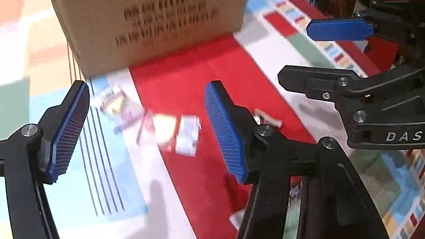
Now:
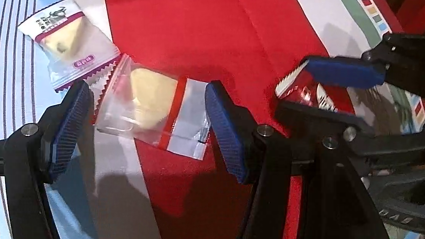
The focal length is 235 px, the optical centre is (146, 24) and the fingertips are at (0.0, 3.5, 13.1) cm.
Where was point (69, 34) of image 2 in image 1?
[117, 103]
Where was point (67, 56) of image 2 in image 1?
[117, 114]
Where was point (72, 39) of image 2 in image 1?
[119, 105]
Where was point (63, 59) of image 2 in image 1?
[115, 116]
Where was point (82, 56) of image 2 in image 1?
[125, 113]
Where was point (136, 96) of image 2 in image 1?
[157, 129]
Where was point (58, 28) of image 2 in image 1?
[111, 101]
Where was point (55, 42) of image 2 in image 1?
[110, 108]
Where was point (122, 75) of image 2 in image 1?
[148, 120]
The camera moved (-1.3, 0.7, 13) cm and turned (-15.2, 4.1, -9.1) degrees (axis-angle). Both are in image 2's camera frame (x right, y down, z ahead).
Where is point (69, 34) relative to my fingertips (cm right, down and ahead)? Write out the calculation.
Match in image 1: (117, 103)
Lens distortion: small
Corrected for the turn = (117, 103) rotated by (15.2, -4.1, 9.1) degrees = (95, 32)
Shift in x = 95 - 69 = 26 px
Pixels from centre = 95 - 146 = -51 px
Depth = (focal length * move right - pixels from centre * move ahead) / shift = (235 * (-1.3) - (-51) * 13) / 26 = (-305.5 - (-663)) / 26 = 357.5 / 26 = 13.8 cm
Right of the camera: about -4.7 cm
Down from the camera: about 0.6 cm
Offset = (right, down, depth) - fingertips = (-4.7, 0.6, 13.8) - (0.0, 3.5, 13.1) = (-4.7, -2.9, 0.7) cm
Would the fingertips close on that exact spot? no
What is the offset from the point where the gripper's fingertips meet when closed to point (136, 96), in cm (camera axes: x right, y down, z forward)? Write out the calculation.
Match in image 1: (157, 129)
Lens distortion: too large to triangulate
Depth by eye: about 11.8 cm
Right of the camera = (x - centre x) * depth / focal length = (136 - 146) * 11.8 / 235 = -0.5 cm
Down from the camera = (y - centre y) * depth / focal length = (96 - 24) * 11.8 / 235 = 3.6 cm
Offset = (right, down, depth) - fingertips = (-0.5, 3.6, 11.8) - (0.0, 3.5, 13.1) = (-0.5, 0.1, -1.3) cm
Would the fingertips close on that exact spot? yes
